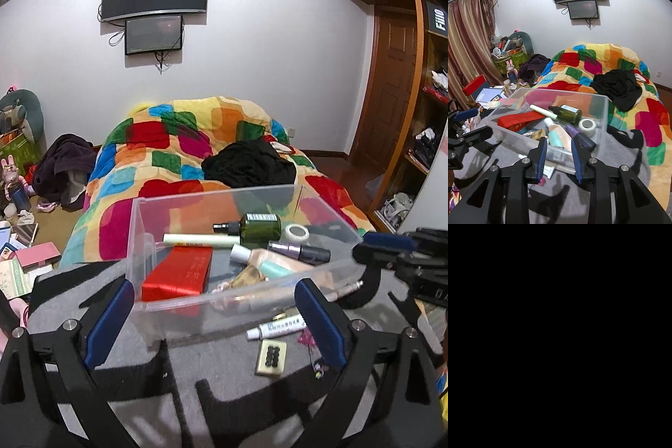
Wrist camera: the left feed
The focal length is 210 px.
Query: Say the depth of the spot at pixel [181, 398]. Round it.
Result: Roughly 14 cm.
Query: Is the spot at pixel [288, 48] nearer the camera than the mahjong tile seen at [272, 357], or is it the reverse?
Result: The mahjong tile seen at [272, 357], I think.
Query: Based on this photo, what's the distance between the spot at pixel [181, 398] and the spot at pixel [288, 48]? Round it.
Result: I'd say 203 cm.
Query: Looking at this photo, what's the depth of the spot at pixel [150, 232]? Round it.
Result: 29 cm or so.
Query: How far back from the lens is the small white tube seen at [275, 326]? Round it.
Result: 19 cm from the camera.
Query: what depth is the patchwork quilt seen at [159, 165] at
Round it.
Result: About 61 cm.
